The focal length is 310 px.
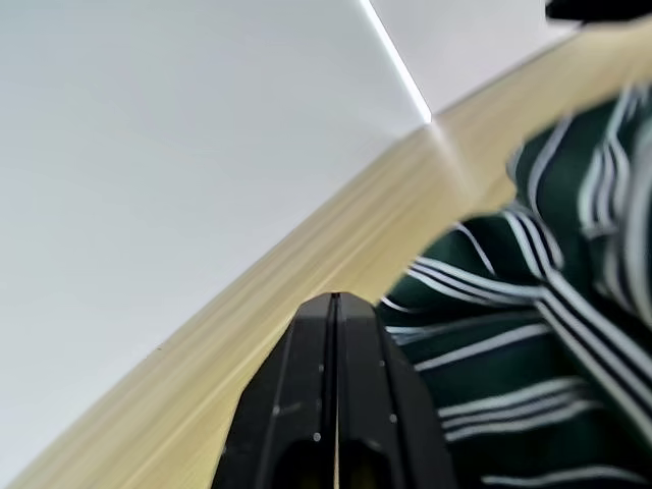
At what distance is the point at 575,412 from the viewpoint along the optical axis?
110 mm

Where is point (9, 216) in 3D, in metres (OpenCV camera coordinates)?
(-0.504, -0.076, 0.476)

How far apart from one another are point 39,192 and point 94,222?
8.5cm

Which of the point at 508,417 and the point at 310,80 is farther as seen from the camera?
the point at 310,80

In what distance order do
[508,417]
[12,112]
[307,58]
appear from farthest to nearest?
1. [307,58]
2. [12,112]
3. [508,417]

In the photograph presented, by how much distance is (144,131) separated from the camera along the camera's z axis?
22.42 inches

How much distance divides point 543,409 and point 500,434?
18mm

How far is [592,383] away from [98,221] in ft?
2.196

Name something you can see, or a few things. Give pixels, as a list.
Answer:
- shirt (530, 336)

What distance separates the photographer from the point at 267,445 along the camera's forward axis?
0.165 feet

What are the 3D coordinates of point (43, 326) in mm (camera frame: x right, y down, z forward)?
(-477, 102, 508)

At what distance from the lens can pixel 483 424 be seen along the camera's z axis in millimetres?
118

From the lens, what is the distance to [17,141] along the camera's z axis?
18.65 inches

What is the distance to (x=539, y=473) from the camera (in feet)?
0.347

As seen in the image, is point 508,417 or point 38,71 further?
point 38,71

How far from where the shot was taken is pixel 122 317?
1.832ft

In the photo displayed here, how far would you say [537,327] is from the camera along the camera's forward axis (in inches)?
4.97

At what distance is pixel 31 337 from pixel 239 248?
14.57 inches
